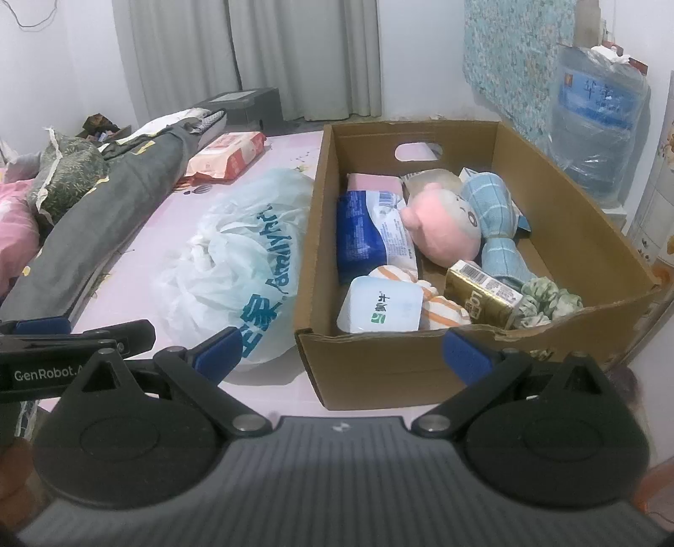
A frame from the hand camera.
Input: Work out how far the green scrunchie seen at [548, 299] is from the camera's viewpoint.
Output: That's 25.9 cm.
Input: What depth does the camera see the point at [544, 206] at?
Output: Close to 32.1 cm.
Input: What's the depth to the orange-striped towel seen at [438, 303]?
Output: About 25.5 cm from the camera.
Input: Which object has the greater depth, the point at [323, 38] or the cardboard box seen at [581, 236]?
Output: The point at [323, 38] is the more distant one.
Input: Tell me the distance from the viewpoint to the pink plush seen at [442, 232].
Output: 30.6 cm.
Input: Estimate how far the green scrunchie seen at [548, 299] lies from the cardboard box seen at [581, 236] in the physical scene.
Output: Best guess: 7.8 cm.
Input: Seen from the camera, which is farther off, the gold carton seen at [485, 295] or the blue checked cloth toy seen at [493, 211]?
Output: I think the blue checked cloth toy.
